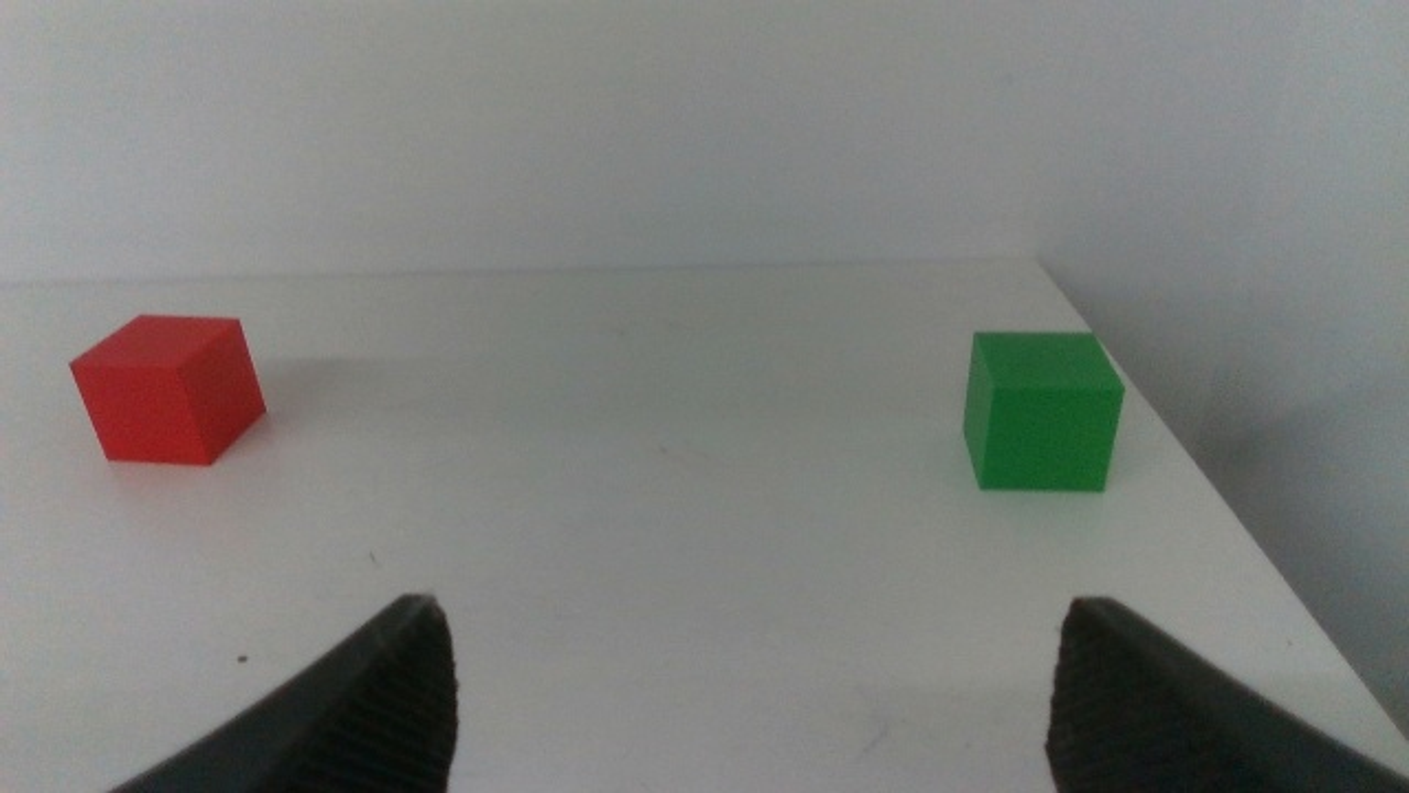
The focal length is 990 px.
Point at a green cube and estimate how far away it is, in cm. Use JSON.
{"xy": [1042, 413], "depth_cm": 39.9}
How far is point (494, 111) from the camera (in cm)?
59.3
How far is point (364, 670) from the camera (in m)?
0.094
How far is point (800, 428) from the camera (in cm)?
46.9
